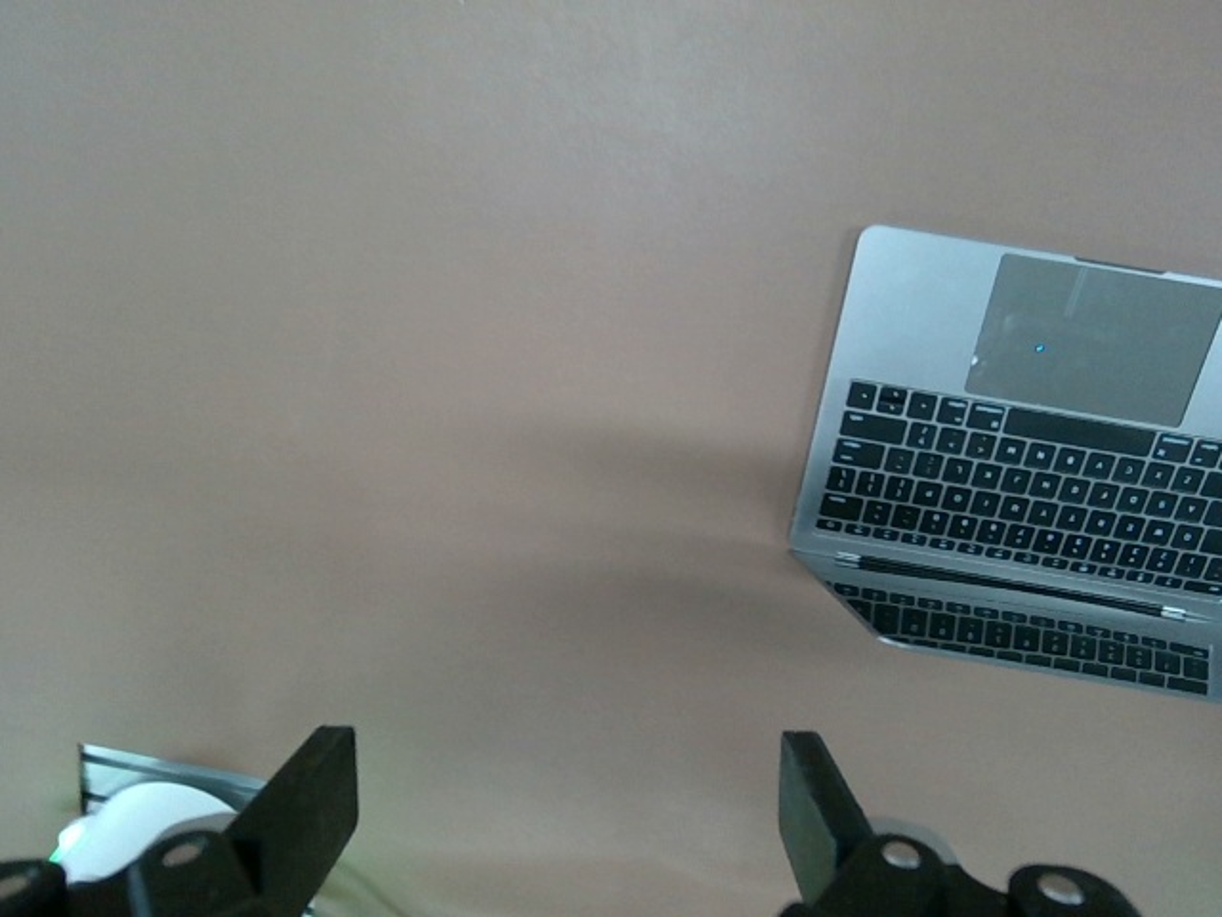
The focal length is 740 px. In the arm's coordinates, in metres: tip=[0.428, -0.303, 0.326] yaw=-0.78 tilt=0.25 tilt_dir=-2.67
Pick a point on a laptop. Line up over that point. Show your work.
Laptop: pixel (1012, 495)
Where the gripper would land: (640, 401)
Offset right in the image ≈ 0.239 m
Offset up in the image ≈ -0.061 m
Image right, in the arm's axes = (cos(yaw), sin(yaw)) = (cos(-0.78), sin(-0.78)) = (0.711, -0.703)
Image up, in the arm's axes = (-sin(yaw), cos(yaw)) = (0.703, 0.711)
Move = offset right * image right + offset up * image up = 0.239 * (0.711, -0.703) + (-0.061) * (0.703, 0.711) = (0.127, -0.211) m
New position = tip + move = (0.428, -0.303) + (0.127, -0.211) = (0.555, -0.514) m
Length of the move = sqrt(0.127^2 + (-0.211)^2) = 0.246 m
Lined up before the move (within 0.02 m)? 0.246 >= 0.02, so no
